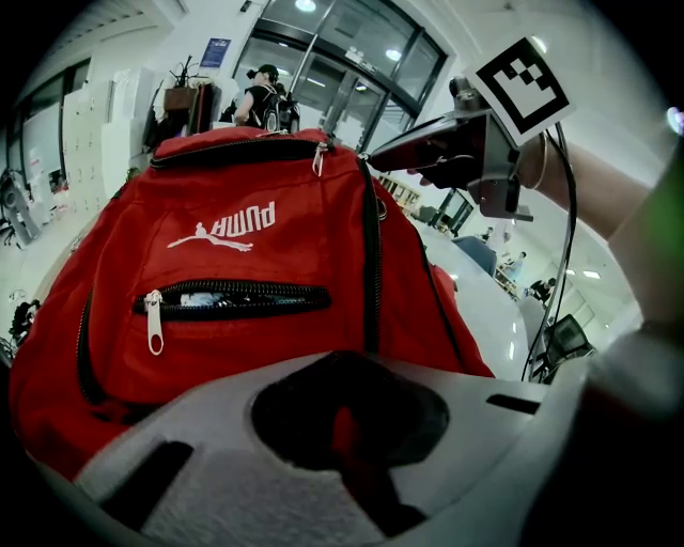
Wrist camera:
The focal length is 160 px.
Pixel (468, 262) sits 1.9 ft from the camera.
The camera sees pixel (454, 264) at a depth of 1.5 ft.
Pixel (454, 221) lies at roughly 19.1 ft from the camera.
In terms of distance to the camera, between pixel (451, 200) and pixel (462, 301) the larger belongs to pixel (451, 200).
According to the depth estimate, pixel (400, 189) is 7.1 ft from the camera.
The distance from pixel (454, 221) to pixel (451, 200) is 4.0 ft.
